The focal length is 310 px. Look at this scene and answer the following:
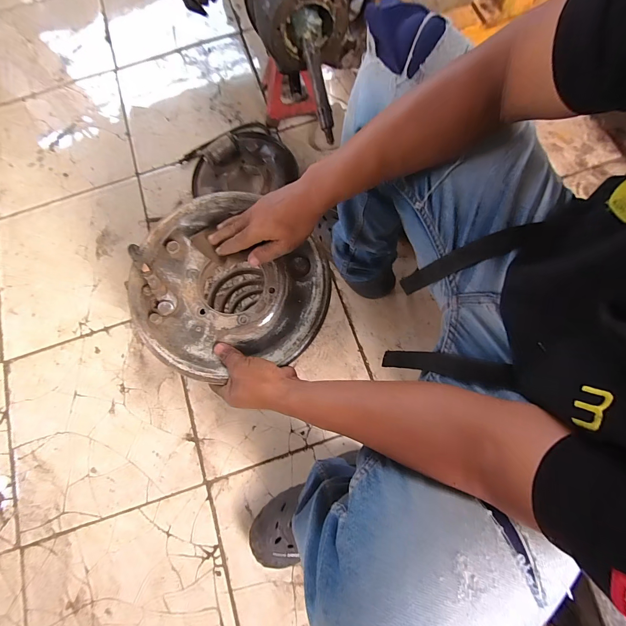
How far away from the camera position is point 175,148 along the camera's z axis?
87.2 centimetres

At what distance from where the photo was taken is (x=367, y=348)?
71.7 centimetres

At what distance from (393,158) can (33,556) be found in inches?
38.31

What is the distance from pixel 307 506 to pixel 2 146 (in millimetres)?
1234

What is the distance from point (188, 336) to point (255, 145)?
23.32 inches

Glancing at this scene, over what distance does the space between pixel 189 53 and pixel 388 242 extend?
91.9 cm

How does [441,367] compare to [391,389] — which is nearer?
[391,389]

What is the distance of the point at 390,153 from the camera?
0.34 metres

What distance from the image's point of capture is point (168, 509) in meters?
0.65

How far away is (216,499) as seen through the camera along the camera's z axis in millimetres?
654

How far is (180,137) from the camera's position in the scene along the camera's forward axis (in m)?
0.88

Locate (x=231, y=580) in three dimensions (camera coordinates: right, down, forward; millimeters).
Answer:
(-160, 527, 621)

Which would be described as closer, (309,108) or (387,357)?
(387,357)

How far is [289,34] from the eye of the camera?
57.5 cm

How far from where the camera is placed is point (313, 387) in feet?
1.21

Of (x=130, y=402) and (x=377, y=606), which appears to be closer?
(x=377, y=606)

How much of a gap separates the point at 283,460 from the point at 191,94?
1017mm

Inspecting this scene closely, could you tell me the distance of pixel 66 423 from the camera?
70.2 centimetres

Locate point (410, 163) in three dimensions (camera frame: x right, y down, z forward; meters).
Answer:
(0.107, -0.165, 0.347)

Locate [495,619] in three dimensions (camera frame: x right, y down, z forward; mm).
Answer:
(119, 200, 205)

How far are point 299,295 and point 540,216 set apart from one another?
0.31 m

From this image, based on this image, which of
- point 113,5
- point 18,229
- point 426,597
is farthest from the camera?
point 113,5

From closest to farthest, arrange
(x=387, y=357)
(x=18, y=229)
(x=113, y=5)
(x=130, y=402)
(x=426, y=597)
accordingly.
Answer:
1. (x=426, y=597)
2. (x=387, y=357)
3. (x=130, y=402)
4. (x=18, y=229)
5. (x=113, y=5)
